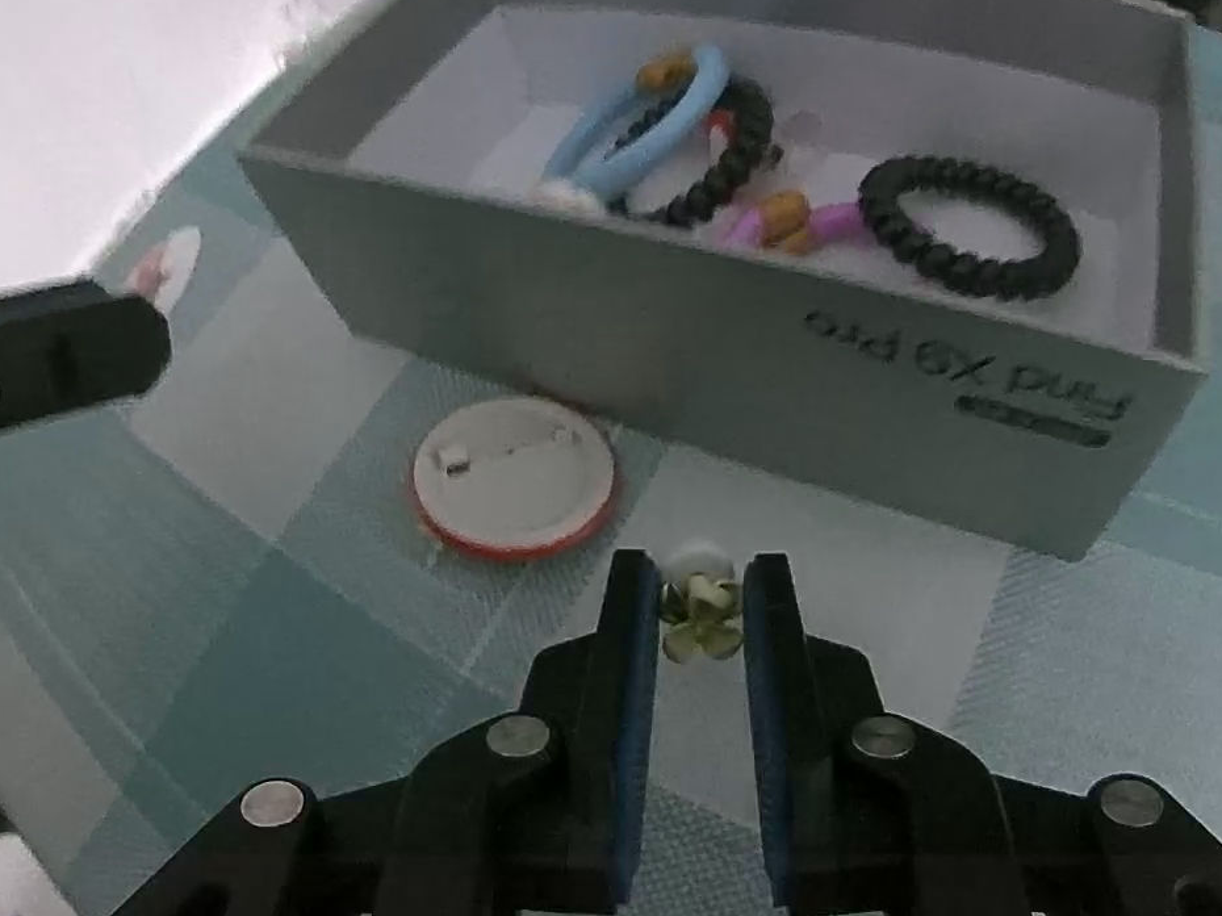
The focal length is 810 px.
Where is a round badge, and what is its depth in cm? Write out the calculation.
Pixel: (517, 479)
Edges: (413, 489), (614, 469)
Apparent size = sqrt((614 - 413)^2 + (489 - 469)^2) = 202 px
Actual size ≈ 4.0 cm
Distance = focal length * actual size / apparent size = 810 * 4.0 / 202 = 16.0 cm
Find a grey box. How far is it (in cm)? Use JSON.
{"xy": [829, 366], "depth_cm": 12.1}
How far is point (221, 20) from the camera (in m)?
0.85
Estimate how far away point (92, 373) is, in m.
0.11
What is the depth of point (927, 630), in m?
0.14
